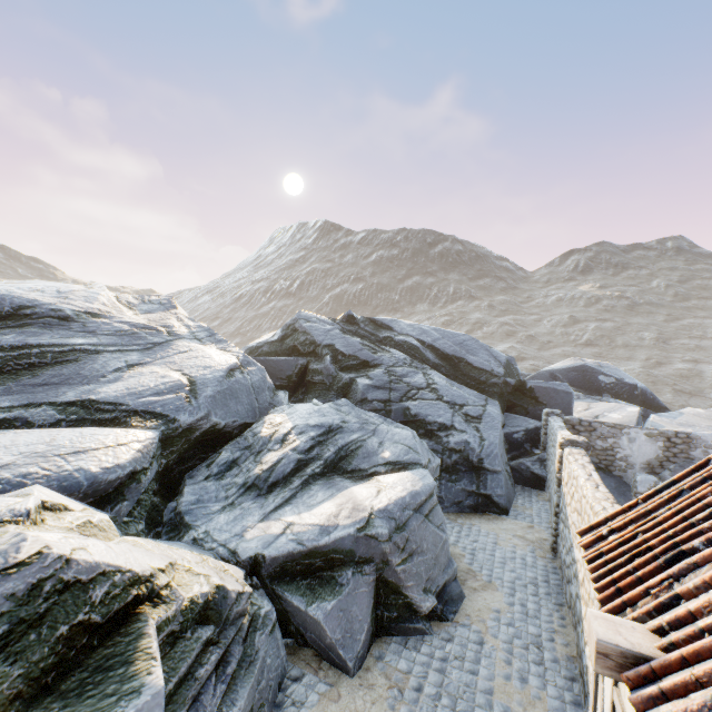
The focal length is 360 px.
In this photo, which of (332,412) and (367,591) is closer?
(367,591)

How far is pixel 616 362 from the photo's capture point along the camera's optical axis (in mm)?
49406

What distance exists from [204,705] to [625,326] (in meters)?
76.5

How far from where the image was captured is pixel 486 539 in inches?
409

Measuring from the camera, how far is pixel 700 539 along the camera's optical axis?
317cm

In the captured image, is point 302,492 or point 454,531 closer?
point 302,492

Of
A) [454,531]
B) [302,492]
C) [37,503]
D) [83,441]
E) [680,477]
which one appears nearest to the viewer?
[37,503]

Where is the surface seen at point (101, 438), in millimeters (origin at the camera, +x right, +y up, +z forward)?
(-4745, -1547, 6645)

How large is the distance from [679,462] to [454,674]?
13.3 meters

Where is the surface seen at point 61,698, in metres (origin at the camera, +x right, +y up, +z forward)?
(-2.16, -2.52, 2.62)

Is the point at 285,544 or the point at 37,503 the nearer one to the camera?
the point at 37,503

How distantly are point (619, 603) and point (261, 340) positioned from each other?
61.4 ft

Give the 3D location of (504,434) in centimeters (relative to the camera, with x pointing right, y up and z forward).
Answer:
(659, -348, 1579)

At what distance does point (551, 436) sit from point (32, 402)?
15875mm

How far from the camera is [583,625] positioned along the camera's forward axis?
19.6 ft

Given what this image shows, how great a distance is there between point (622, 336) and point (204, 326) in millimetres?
65558

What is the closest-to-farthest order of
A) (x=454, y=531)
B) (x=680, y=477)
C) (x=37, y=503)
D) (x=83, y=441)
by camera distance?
1. (x=37, y=503)
2. (x=680, y=477)
3. (x=83, y=441)
4. (x=454, y=531)

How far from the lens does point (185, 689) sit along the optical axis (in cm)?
385

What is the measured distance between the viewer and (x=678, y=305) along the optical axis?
71.5 meters

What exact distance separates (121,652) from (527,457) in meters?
15.6

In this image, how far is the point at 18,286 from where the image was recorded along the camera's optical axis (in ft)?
40.3

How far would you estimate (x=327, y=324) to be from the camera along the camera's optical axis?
1827cm

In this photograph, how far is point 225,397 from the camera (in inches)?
389
